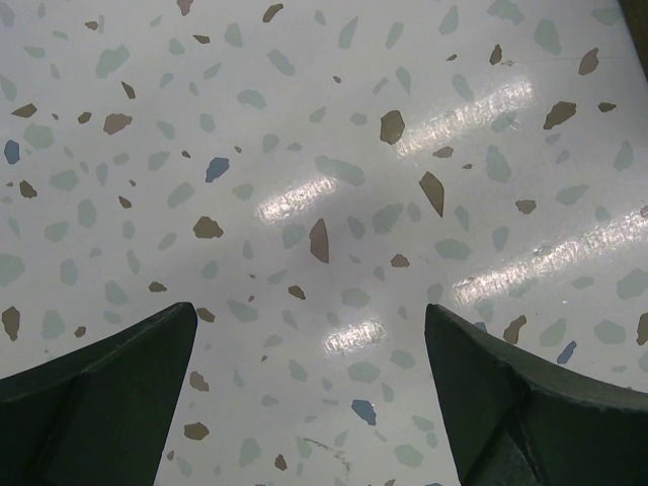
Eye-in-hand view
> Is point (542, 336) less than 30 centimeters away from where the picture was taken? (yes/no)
Yes.
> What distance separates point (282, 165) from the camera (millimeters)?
240 millimeters.
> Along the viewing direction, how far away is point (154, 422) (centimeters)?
11.1 centimeters.
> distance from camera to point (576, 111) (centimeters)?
21.3 centimeters.
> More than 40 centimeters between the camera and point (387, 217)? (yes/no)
No.
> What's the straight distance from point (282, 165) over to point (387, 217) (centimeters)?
7.0 centimeters.
